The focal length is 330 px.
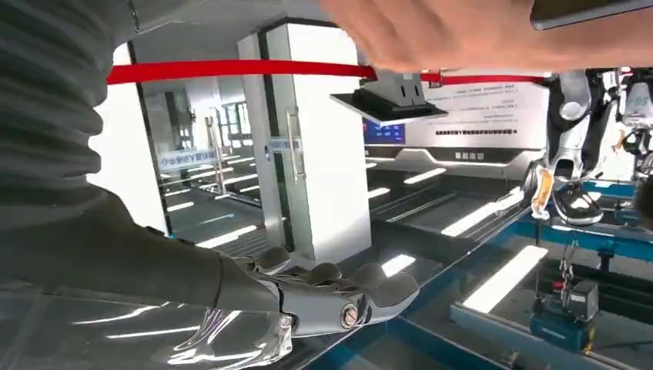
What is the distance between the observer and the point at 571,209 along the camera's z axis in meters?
1.847

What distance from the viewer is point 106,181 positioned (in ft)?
9.193

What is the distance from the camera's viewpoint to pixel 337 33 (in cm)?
368.1

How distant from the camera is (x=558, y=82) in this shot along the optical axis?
1582 millimetres

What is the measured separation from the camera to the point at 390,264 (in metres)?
3.580

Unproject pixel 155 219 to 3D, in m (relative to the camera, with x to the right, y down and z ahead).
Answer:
(-1.592, 0.294, 3.103)

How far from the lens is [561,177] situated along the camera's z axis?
5.444ft

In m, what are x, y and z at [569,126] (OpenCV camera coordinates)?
(1.118, -0.284, 1.522)

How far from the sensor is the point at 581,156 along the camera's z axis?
160.4 cm

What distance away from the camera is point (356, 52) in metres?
3.906

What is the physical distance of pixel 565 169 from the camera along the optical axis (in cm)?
163.2
